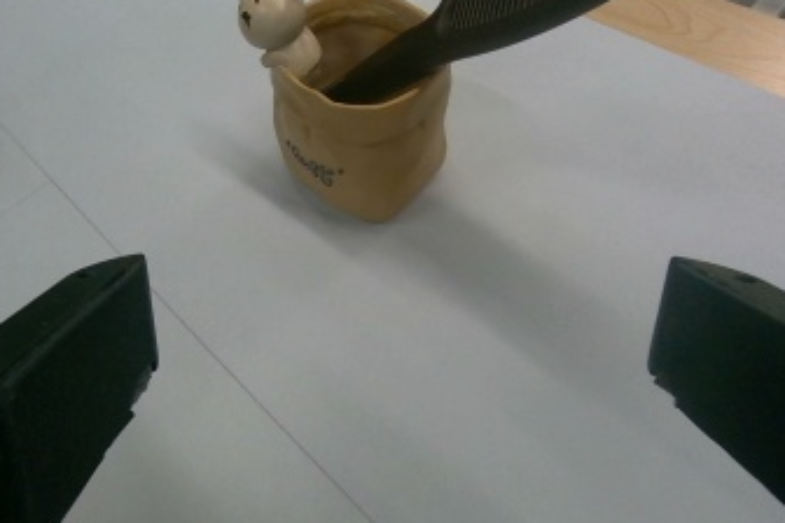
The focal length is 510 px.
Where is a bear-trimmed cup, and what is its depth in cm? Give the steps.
Pixel: (363, 150)
Endpoints: (274, 107), (445, 107)
Size in the image = 445 - 274 = 171 px
True size ~ 7.3 cm
Distance from the camera = focal length * true size / size in the image = 510 * 7.3 / 171 = 21.8 cm
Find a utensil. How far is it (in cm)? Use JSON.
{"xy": [505, 3], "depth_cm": 14.6}
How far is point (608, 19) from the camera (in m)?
0.35
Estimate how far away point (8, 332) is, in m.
0.07
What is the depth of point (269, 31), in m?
0.19
